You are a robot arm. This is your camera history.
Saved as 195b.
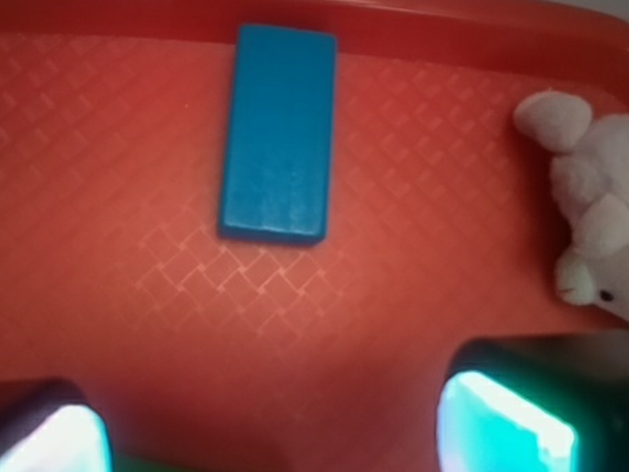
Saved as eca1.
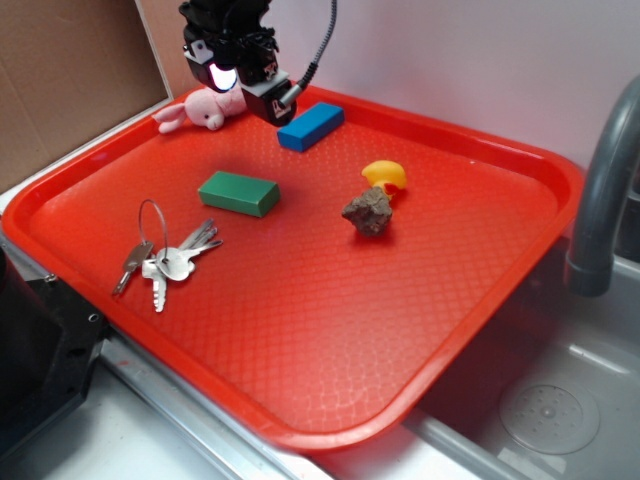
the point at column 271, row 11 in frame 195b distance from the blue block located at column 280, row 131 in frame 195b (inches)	1.5
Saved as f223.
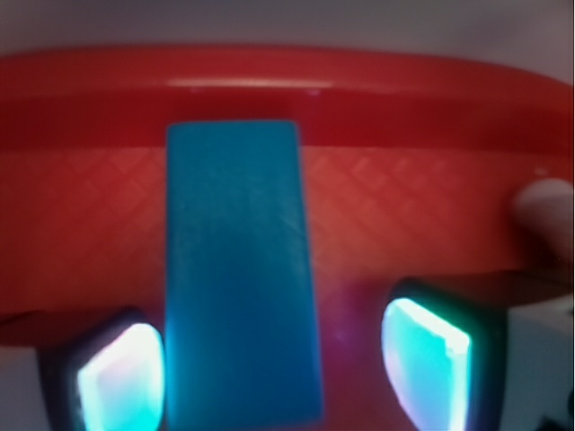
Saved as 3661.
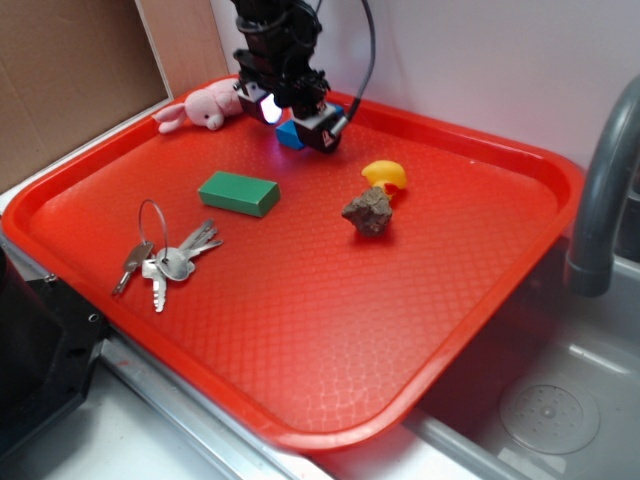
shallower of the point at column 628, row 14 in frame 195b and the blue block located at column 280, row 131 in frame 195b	blue block located at column 280, row 131 in frame 195b
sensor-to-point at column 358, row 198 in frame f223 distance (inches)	2.9
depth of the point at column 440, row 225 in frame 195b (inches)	5.7
